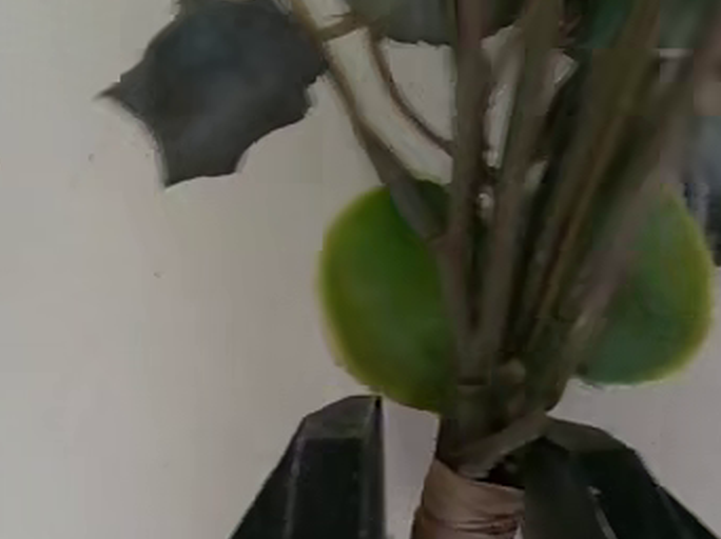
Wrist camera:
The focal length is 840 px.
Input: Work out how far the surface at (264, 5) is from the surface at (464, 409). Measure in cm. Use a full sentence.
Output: The segment joining the surface at (264, 5) and the surface at (464, 409) has a length of 5.0 cm.
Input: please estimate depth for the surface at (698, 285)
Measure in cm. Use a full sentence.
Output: Judging by eye, the surface at (698, 285) is 9.4 cm from the camera.
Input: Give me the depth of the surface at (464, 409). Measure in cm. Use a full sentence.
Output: The range from the camera to the surface at (464, 409) is 8.9 cm.
